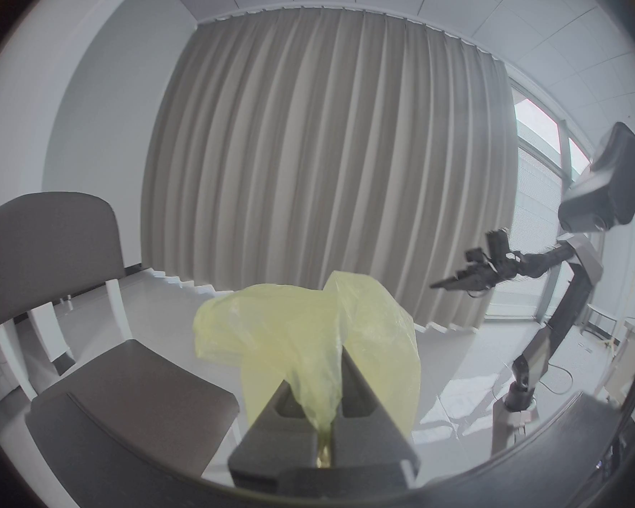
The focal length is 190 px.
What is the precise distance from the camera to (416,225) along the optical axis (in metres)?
1.250

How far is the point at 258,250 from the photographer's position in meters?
1.440

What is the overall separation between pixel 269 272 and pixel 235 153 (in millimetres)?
966

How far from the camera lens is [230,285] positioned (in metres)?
1.553

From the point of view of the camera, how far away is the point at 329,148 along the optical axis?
1.216 meters

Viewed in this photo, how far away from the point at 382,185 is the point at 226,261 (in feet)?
4.498

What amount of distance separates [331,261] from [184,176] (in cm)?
144.0

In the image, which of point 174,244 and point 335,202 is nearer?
point 335,202

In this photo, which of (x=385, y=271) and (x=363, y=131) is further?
(x=385, y=271)

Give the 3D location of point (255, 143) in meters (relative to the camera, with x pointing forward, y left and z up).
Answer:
(1.221, 0.465, 0.822)

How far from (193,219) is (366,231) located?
1428 mm

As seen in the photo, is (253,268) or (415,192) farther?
(253,268)

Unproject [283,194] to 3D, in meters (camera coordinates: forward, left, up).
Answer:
(1.299, 0.246, 0.425)

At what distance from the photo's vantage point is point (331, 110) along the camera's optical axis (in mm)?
1142

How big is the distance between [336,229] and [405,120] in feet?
3.241

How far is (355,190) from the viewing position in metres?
1.257

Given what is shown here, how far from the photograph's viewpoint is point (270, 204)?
1.306 meters

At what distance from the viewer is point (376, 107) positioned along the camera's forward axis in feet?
3.571

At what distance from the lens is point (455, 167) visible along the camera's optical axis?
1151mm

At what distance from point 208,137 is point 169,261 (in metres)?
1.184

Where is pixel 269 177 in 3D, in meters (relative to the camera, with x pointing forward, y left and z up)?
(1.299, 0.357, 0.564)
